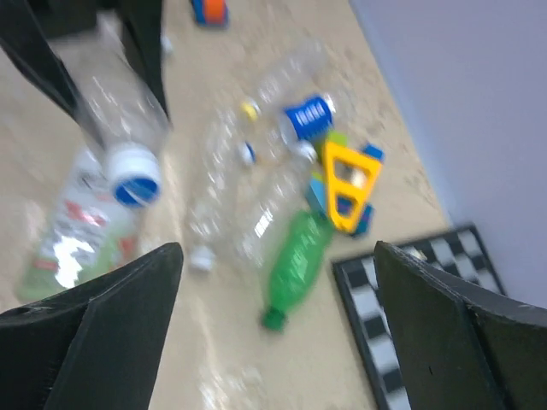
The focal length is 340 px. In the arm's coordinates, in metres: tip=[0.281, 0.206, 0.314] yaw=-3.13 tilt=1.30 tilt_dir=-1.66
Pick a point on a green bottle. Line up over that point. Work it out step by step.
Green bottle: at (295, 272)
Going straight down, the gripper lands at: (195, 316)
Error right in the picture ≈ 0.111 m
Error up in the picture ≈ 0.053 m
Picture right, in the arm's axes = (cos(yaw), sin(yaw)) = (cos(-3.13), sin(-3.13)) = (-1.000, -0.012)
Picture up, in the arm's axes = (-sin(yaw), cos(yaw)) = (0.012, -1.000)
Move = error right × picture right + error up × picture up = 0.111 × (-1.000, -0.012) + 0.053 × (0.012, -1.000) = (-0.110, -0.054) m
Target = tip + move = (0.281, 0.206) + (-0.110, -0.054) = (0.171, 0.152) m
Distance to move = √((-0.110)² + (-0.054)²) = 0.123 m
Lined up before moving (within 0.02 m)? 0.123 ≥ 0.02, so no
